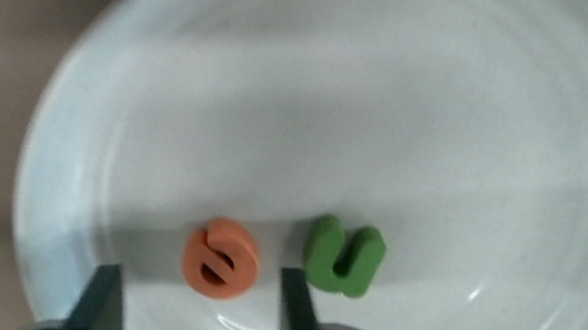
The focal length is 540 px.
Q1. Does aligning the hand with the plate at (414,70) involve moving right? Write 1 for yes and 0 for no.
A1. 1

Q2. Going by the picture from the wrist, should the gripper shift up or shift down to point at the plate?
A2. Up.

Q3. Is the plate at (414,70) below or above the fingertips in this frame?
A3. Above.

